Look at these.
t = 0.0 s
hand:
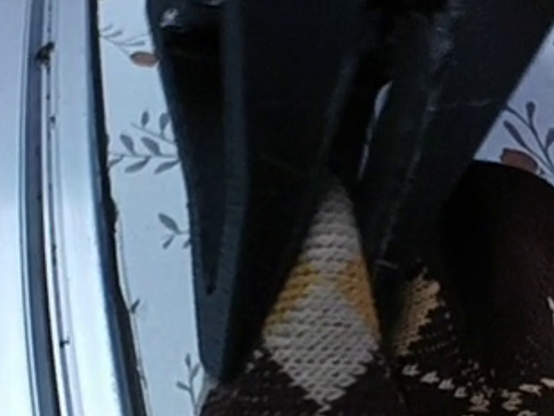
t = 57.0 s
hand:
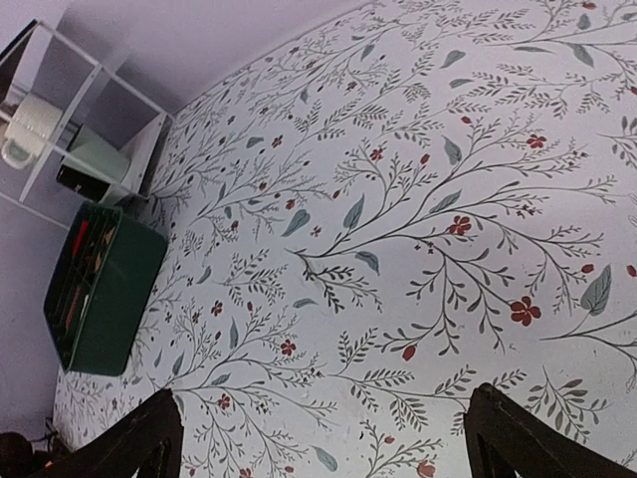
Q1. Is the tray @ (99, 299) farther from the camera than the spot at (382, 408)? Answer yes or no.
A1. Yes

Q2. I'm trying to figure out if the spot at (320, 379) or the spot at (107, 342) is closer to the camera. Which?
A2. It looks like the spot at (320, 379) is nearer.

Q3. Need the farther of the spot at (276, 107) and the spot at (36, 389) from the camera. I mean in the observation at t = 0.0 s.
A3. The farther one is the spot at (36, 389).

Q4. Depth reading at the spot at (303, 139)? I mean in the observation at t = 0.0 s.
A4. Somewhere near 8.0 cm.

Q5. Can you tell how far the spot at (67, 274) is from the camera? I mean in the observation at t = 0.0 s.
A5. Approximately 12.9 cm.

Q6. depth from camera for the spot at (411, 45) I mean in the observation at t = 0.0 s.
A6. That's 8.7 cm.

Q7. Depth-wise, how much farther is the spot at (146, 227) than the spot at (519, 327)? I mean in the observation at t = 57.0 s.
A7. 23.4 cm more distance.

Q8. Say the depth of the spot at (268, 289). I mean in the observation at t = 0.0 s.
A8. About 8.8 cm from the camera.

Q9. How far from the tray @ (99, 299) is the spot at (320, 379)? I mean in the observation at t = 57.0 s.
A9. approx 30.4 cm

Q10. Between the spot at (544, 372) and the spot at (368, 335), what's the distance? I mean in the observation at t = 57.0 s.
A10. The distance is about 12.2 cm.

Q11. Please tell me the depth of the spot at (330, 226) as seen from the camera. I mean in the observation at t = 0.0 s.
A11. Around 9.0 cm.

